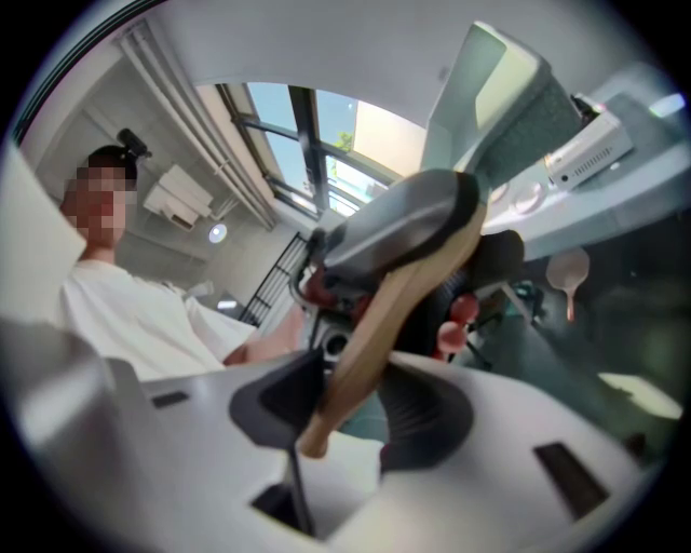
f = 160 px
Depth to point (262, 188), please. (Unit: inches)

151.9

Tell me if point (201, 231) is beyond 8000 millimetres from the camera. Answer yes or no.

No

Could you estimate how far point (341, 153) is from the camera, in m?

1.745

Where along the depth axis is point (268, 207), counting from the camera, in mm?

4693

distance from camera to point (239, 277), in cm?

491.0

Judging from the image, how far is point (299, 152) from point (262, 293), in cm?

433.5

